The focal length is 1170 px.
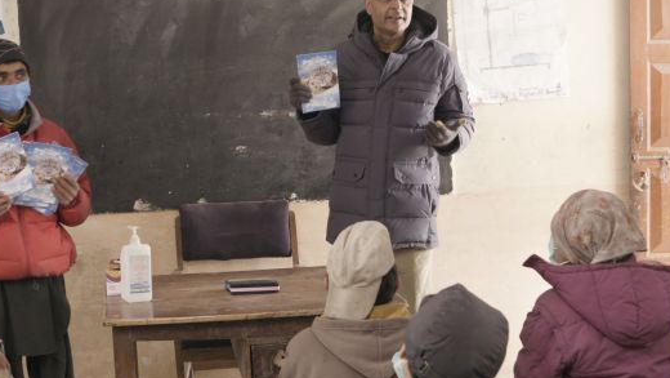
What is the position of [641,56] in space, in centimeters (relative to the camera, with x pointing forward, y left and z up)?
(543, -143, 62)

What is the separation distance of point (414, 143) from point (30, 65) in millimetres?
1879

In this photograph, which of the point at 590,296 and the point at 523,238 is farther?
the point at 523,238

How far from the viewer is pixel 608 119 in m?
5.51

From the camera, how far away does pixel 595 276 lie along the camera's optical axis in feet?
9.69

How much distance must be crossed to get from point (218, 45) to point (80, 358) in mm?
1563

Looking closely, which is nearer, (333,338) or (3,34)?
(333,338)

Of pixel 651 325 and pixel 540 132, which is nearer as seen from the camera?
pixel 651 325

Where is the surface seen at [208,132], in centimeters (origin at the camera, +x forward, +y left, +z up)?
(531, 58, 26)

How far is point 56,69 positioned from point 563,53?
7.63 feet

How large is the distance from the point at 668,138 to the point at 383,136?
5.90 feet

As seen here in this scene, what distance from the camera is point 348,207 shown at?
4402mm

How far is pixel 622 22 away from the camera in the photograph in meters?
5.48

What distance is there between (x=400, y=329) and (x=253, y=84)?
274 cm

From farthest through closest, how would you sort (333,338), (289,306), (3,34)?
(3,34)
(289,306)
(333,338)

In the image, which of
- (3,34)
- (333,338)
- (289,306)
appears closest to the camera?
(333,338)

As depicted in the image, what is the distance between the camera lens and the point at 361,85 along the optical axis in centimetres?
440

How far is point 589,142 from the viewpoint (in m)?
5.52

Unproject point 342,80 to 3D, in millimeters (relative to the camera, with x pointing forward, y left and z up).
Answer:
(4422, -27, 409)

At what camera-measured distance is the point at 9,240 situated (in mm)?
4186

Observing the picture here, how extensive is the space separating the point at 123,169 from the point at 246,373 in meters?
1.69

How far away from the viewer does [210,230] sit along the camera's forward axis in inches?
196

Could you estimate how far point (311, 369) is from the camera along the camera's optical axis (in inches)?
110
